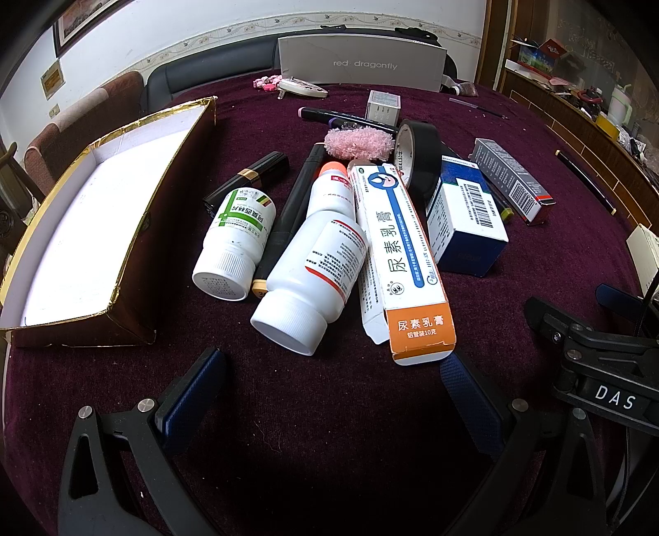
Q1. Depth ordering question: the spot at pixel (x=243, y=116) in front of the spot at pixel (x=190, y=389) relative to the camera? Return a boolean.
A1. false

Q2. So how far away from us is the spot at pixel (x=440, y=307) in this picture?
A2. approximately 10.2 cm

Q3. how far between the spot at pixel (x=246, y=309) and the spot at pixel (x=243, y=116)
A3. approximately 29.3 cm

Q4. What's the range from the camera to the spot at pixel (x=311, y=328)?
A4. approximately 9.6 cm

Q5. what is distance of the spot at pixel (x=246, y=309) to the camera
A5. approximately 12.7 cm

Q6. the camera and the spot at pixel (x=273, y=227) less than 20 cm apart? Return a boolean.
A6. true

